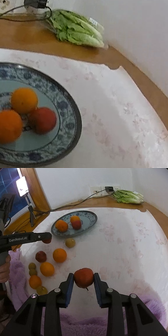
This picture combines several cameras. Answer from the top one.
Input: Is point <73, 160> more than 10 cm from where the picture was taken?
Output: Yes.
Input: Depth reading at the red apple at <42, 120>? Reply in plain English.
Output: Along the camera's viewing axis, the red apple at <42, 120> is 19.1 cm out.
Input: closest to cam between the blue-patterned plate at <54, 152> and point <3, 127>? Reply in plain English.
Output: Of the blue-patterned plate at <54, 152> and point <3, 127>, the one in front from the camera's view is point <3, 127>.
Input: Which one is closer up, point <28, 115> or point <101, 81>? Reply in plain English.
Output: For point <28, 115> versus point <101, 81>, closer to the camera is point <28, 115>.
Input: Could you check which is nearer to the camera, point <69, 166> or point <121, 19>? Reply in plain English.
Output: Of point <69, 166> and point <121, 19>, the one in front from the camera's view is point <69, 166>.
Input: Now find how far the red apple at <42, 120> is from the blue-patterned plate at <54, 152>. Reply in plain English.
Output: Between the blue-patterned plate at <54, 152> and the red apple at <42, 120>, the distance is 3.9 cm.
Input: How far back from the lens is point <91, 0>? Reply in plain English.
Output: From the lens, point <91, 0> is about 73.7 cm away.
